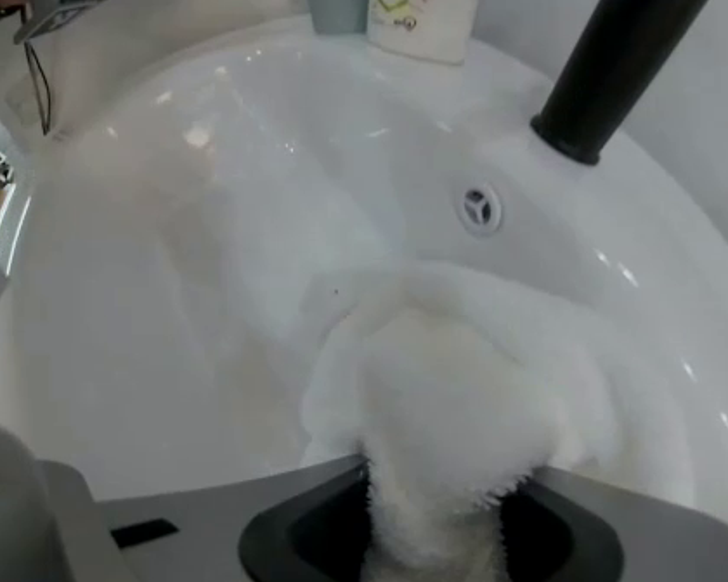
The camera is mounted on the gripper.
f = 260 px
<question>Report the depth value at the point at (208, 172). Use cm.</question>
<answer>21.8 centimetres</answer>
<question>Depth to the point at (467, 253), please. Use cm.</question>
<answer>14.2 centimetres</answer>
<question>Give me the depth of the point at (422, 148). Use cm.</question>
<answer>13.9 centimetres</answer>
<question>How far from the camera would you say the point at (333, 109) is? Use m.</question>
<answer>0.180 metres</answer>
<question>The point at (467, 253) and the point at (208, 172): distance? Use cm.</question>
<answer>22.5 centimetres</answer>
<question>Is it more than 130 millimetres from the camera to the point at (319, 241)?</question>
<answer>yes</answer>
